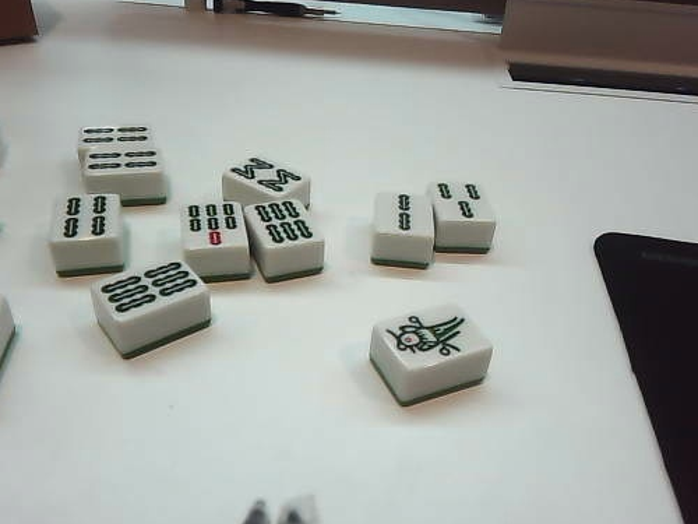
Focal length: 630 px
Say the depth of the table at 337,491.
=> It's 23.2 centimetres away.
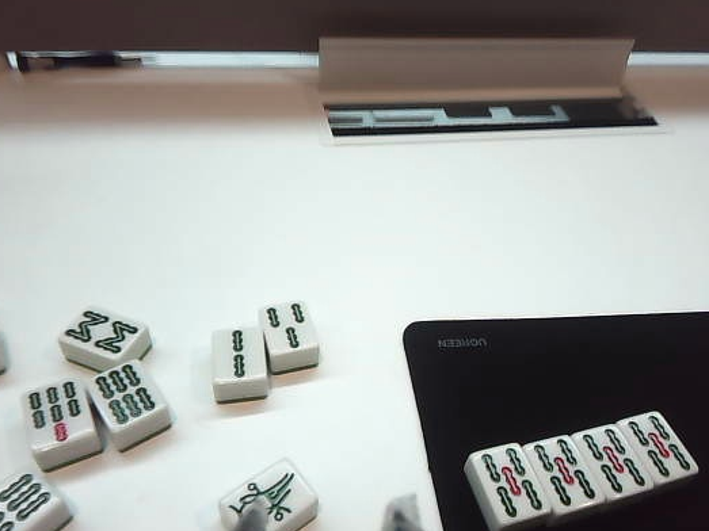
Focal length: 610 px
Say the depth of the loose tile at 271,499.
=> It's 32.6 centimetres away.
